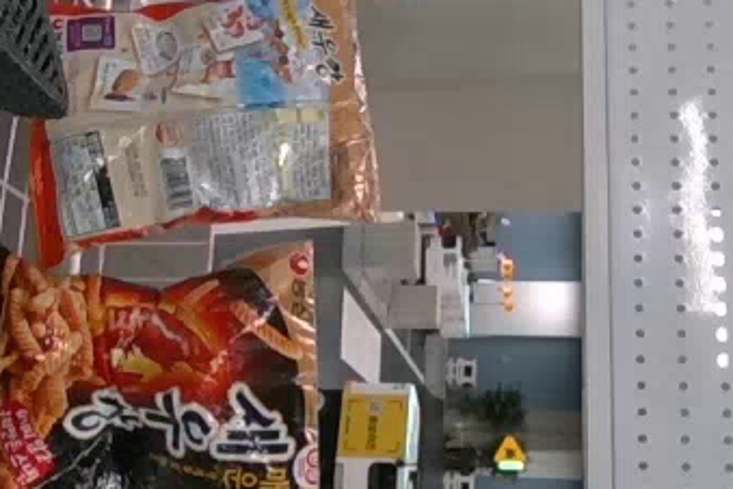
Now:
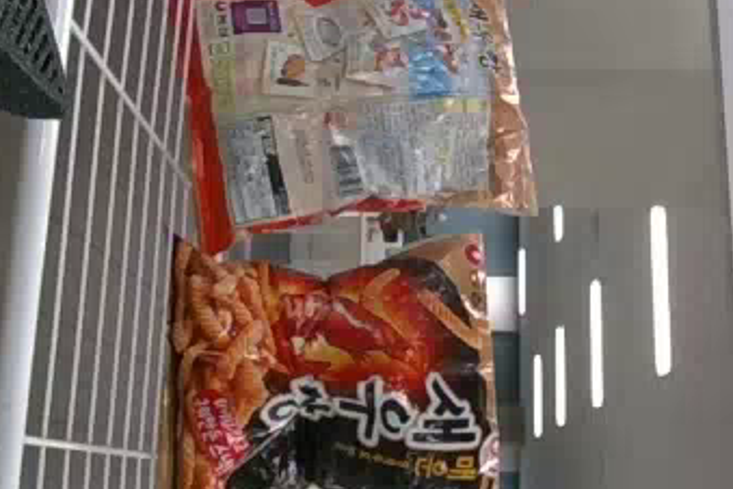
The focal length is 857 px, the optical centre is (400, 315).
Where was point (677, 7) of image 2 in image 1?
out of view
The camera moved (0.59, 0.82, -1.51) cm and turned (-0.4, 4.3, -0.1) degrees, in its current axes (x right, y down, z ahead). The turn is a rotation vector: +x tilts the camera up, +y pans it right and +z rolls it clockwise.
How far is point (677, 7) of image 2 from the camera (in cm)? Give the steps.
Match in image 1: out of view, so can't triangulate
Estimated depth ≈ 169.2 cm
